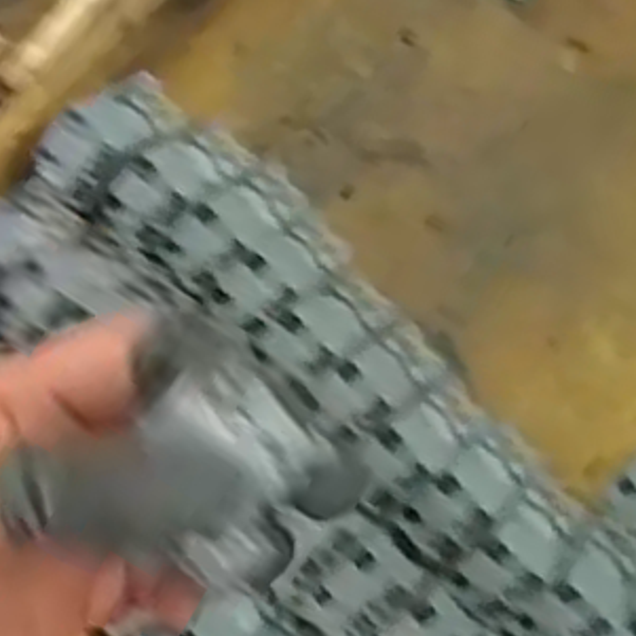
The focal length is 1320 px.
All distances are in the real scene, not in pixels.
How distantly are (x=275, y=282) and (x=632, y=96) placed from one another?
163 mm

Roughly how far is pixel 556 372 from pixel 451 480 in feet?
0.27

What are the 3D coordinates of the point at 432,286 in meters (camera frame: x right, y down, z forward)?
(0.042, -0.012, 0.504)

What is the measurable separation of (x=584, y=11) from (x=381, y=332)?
0.15 metres

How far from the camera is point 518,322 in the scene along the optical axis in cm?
49.5

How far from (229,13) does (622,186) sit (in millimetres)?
161

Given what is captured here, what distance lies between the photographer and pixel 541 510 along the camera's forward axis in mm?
457

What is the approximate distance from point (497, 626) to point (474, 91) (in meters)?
0.20

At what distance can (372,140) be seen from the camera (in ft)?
1.66

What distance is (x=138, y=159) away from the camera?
0.44 meters

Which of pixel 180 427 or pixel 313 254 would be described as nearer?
pixel 180 427

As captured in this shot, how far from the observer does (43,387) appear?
309 millimetres

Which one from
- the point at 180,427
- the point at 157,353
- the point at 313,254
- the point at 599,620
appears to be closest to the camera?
the point at 180,427

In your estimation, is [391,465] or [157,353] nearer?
[157,353]

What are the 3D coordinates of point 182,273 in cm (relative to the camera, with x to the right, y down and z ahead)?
(-4.7, -1.5, 45.8)

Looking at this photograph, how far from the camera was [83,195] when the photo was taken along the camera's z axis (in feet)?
1.49

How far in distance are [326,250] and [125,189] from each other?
7.5 cm

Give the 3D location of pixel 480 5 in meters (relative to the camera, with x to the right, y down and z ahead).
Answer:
(0.060, -0.117, 0.512)

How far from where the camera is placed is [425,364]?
0.47m

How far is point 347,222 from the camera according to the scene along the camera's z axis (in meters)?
0.50

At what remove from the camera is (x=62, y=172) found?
451 millimetres

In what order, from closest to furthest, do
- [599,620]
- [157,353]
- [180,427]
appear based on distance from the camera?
1. [180,427]
2. [157,353]
3. [599,620]

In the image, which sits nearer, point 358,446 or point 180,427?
point 180,427
